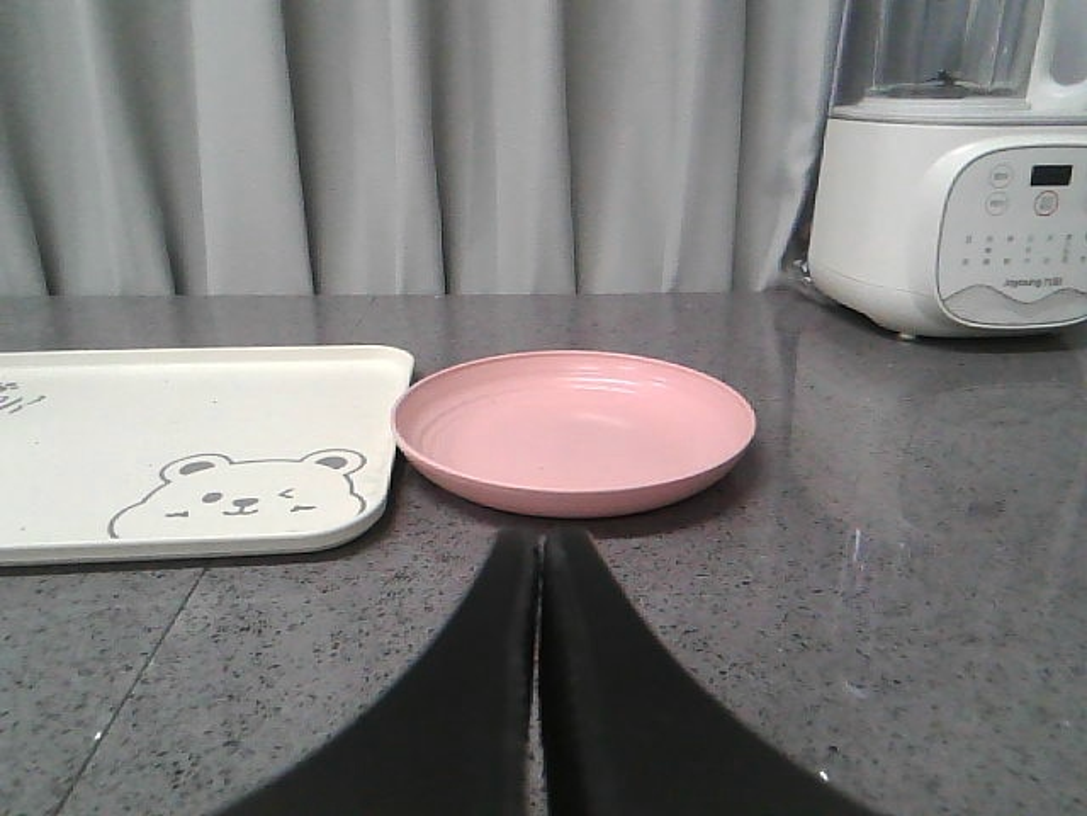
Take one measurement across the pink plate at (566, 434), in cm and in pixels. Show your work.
True size ≈ 18.7 cm
Opposite edges: (396, 434), (753, 434)
Apparent size = 753 - 396 = 357 px
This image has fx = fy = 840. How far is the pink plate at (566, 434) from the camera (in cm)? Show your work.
Distance = focal length * true size / apparent size = 840 * 18.7 / 357 = 44.0 cm
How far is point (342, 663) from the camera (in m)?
0.31
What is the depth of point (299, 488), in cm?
42.4
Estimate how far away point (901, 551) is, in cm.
38.1
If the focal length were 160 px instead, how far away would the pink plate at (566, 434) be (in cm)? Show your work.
Distance = focal length * true size / apparent size = 160 * 18.7 / 357 = 8.4 cm
